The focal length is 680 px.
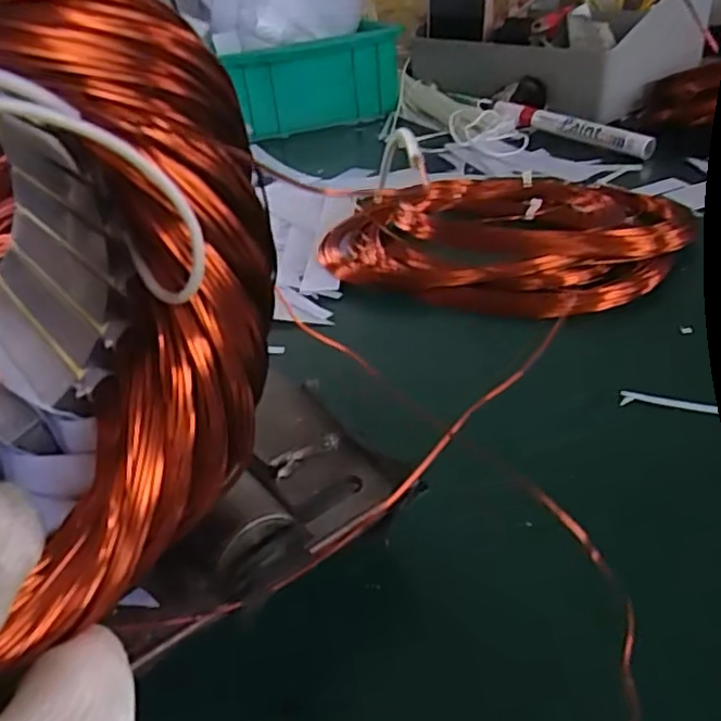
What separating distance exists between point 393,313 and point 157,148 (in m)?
0.24

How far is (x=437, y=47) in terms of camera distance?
0.64m

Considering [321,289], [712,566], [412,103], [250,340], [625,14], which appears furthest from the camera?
[412,103]

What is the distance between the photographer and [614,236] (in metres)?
0.34

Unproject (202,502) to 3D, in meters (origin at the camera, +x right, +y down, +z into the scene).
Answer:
(-0.032, 0.028, 0.137)

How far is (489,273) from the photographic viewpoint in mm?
336

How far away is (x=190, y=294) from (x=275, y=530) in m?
0.06

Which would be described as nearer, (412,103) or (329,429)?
(329,429)

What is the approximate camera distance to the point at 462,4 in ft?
2.17

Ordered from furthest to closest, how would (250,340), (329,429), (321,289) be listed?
(321,289) > (329,429) > (250,340)

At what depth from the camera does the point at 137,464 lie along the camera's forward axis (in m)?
0.13

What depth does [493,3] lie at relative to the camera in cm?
61.3

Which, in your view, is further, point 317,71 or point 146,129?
point 317,71

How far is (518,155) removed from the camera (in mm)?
515

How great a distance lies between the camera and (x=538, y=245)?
1.138 feet

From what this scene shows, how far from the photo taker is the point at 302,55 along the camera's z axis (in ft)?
1.93

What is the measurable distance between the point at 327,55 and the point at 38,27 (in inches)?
21.78

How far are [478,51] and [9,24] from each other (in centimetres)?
59.0

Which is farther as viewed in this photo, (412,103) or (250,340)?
(412,103)

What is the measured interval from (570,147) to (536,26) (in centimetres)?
12.1

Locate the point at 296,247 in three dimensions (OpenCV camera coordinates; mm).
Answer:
(-37, -66, 400)

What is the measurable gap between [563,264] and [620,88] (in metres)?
0.30

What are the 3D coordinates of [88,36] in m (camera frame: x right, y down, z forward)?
(-0.036, -0.043, 0.092)
